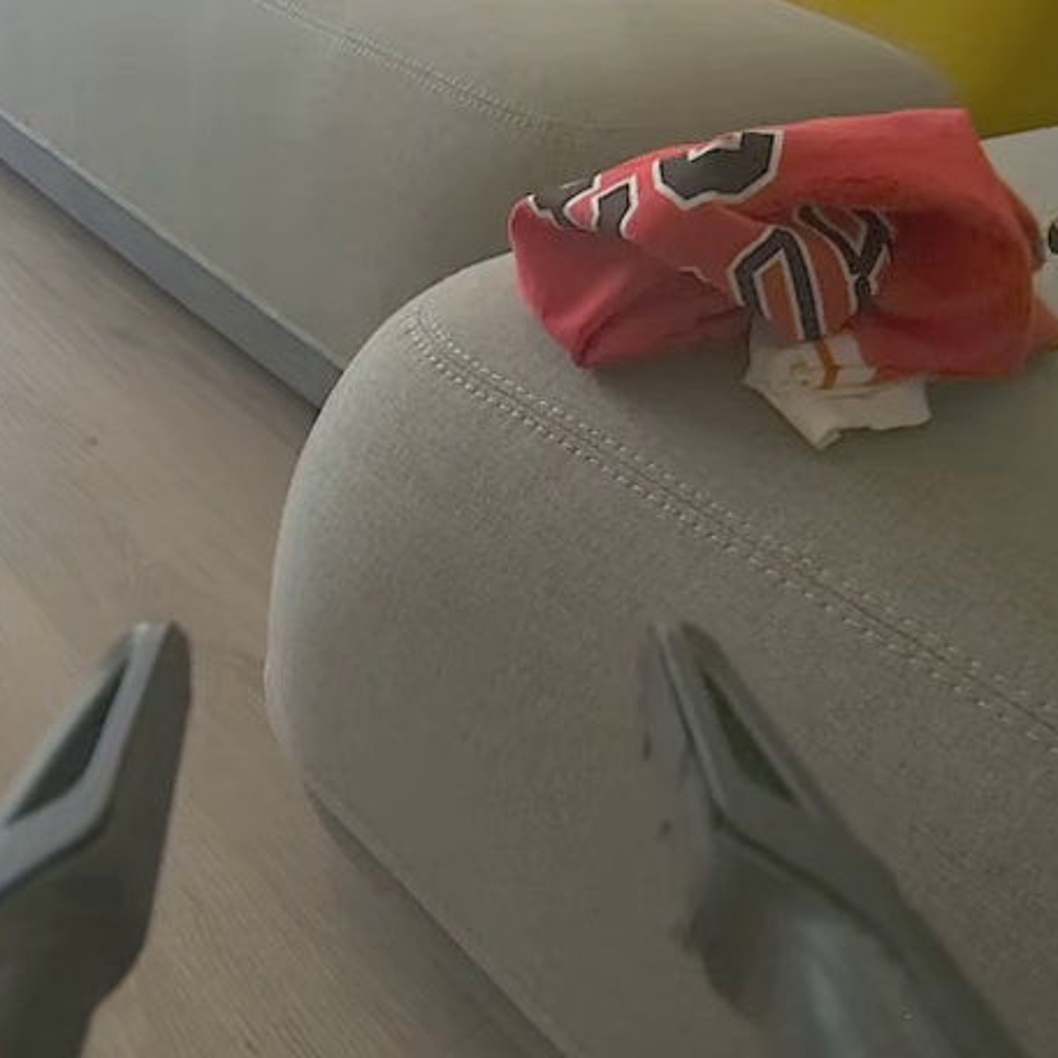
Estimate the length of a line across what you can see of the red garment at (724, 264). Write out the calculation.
Actual size ~ 16.3 cm
Opposite edges: (520, 283), (1038, 236)
Size in the image = sqrt((1038 - 520)**2 + (283 - 236)**2) = 520 px
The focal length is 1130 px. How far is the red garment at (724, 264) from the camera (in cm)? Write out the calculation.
Distance from the camera = focal length * actual size / size in the image = 1130 * 16.3 / 520 = 35.4 cm
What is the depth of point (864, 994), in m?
0.074
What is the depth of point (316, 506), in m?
0.486
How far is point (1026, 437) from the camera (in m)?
0.367
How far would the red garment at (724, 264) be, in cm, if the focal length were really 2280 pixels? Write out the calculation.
Distance from the camera = focal length * actual size / size in the image = 2280 * 16.3 / 520 = 71.5 cm
